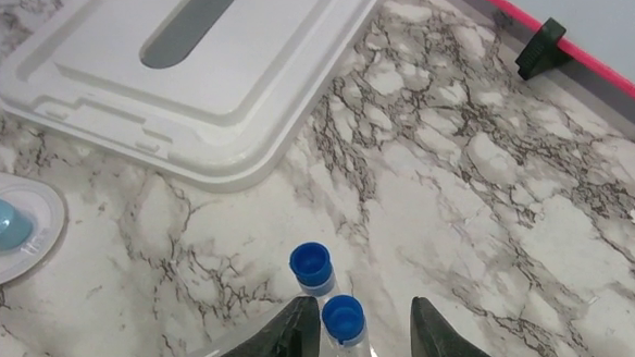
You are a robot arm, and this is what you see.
From the wrist camera view, how far is the blue cap at [344, 312] from the fingertips?
Approx. 6 mm
